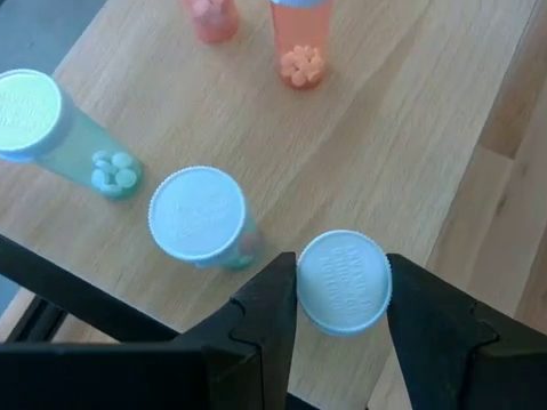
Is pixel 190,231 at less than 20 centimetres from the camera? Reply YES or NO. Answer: YES
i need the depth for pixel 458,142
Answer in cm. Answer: 16.1
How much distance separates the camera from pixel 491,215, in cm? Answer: 29.1
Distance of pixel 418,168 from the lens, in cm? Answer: 16.0
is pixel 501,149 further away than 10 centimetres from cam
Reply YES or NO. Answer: YES
